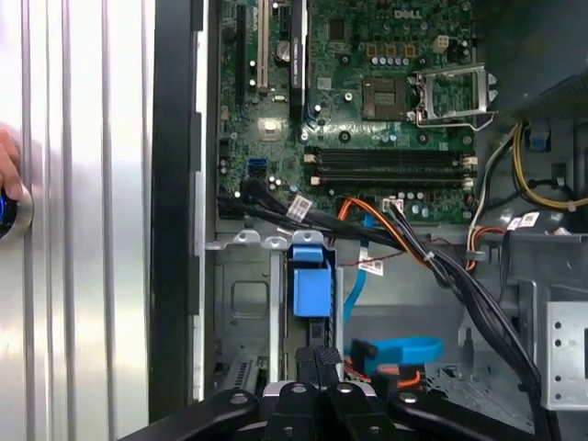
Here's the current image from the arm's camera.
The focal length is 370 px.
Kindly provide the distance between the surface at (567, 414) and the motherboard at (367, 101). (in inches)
11.3 inches
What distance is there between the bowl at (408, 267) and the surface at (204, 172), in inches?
not found
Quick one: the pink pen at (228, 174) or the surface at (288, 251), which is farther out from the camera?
not found
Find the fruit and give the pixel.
not in this picture
